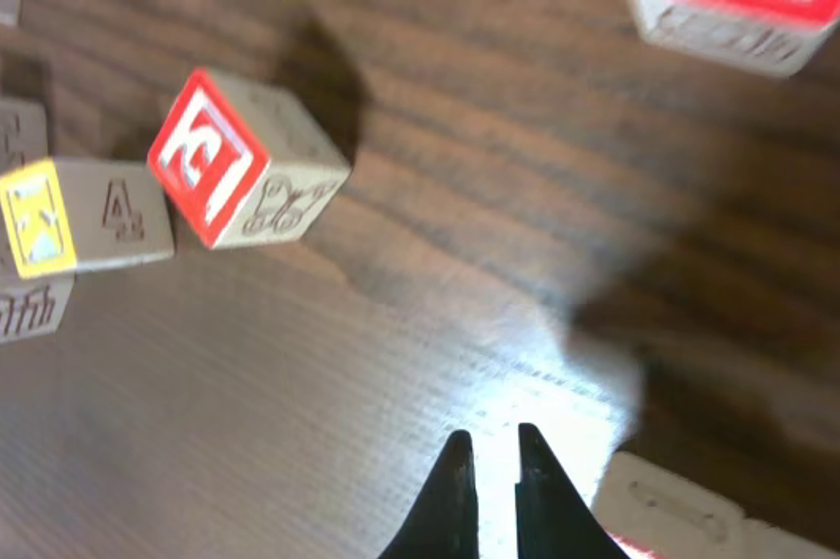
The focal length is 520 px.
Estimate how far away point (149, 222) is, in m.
0.16
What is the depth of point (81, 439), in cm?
20.6
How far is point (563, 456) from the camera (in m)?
0.12
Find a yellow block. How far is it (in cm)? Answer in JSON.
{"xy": [29, 184], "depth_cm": 14.4}
